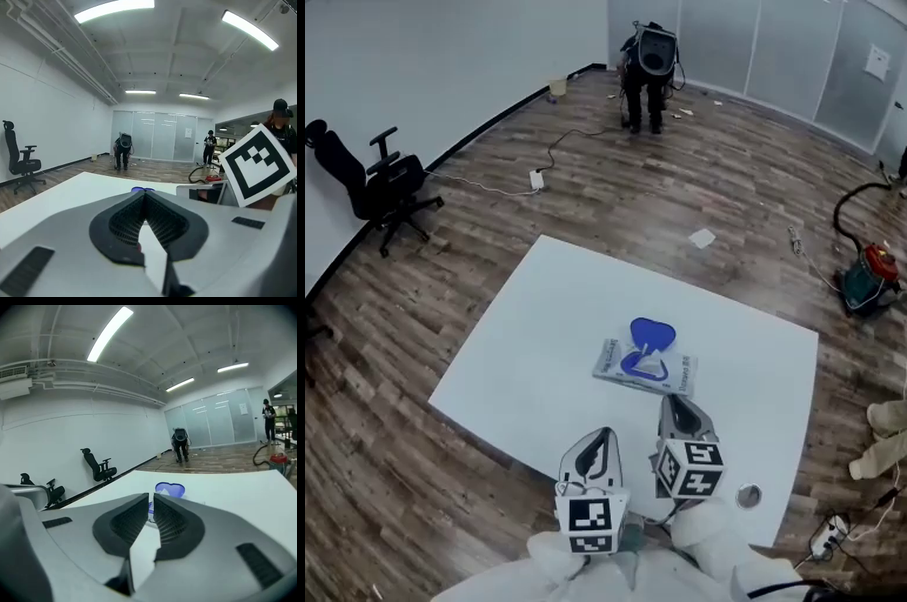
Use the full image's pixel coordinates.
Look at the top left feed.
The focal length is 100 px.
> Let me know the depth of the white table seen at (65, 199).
0.30 m
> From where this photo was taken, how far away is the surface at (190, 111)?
4.53 m
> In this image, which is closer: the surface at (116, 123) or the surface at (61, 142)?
the surface at (61, 142)
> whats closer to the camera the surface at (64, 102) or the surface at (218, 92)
the surface at (64, 102)
